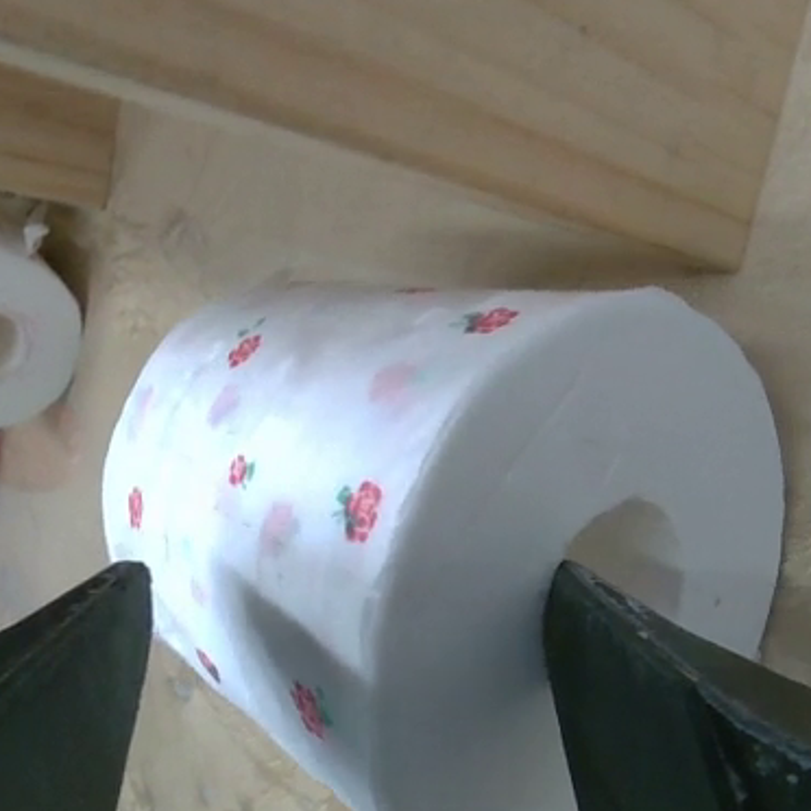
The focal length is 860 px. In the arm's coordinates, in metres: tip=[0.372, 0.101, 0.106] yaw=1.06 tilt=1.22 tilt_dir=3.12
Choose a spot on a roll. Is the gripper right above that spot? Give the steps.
Roll: pixel (356, 478)
Spot straight below the gripper: (342, 574)
Offset right in the picture ≈ 0.019 m
Offset up in the picture ≈ 0.014 m
Picture right, in the arm's axes = (cos(yaw), sin(yaw)) = (cos(1.06), sin(1.06)) = (0.489, 0.872)
Picture up, in the arm's axes = (-sin(yaw), cos(yaw)) = (-0.872, 0.489)
Move = offset right × picture right + offset up × picture up = 0.019 × (0.489, 0.872) + 0.014 × (-0.872, 0.489) = (-0.003, 0.023) m
New position = tip + move = (0.372, 0.101) + (-0.003, 0.023) = (0.369, 0.124) m
Distance to move = √((-0.003)² + 0.023²) = 0.023 m
Lined up (within 0.02 m)? 0.023 ≥ 0.02, so no
